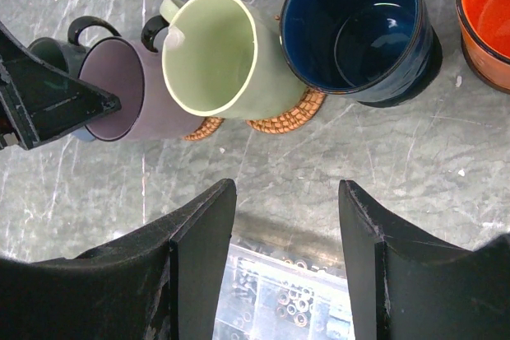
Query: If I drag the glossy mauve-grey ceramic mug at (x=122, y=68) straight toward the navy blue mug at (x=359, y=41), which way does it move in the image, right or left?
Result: right
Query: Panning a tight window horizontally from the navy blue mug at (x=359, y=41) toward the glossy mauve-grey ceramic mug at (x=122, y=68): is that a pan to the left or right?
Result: left
